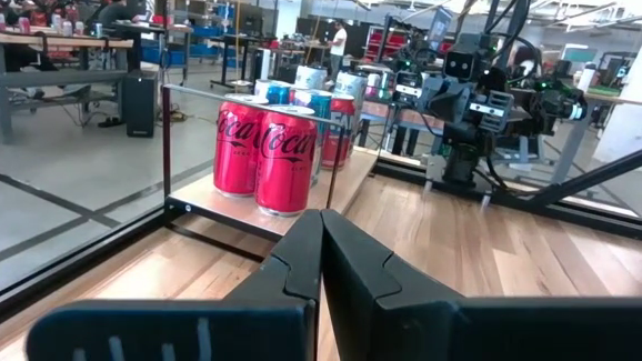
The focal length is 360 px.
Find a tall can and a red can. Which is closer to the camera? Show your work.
Tall can: pixel (342, 100), depth ≈ 56.6 cm
Red can: pixel (288, 142), depth ≈ 39.8 cm
Comparison: 39.8 < 56.6
Closer: red can
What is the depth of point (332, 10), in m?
4.16
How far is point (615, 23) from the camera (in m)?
3.49
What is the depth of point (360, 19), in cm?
412.0
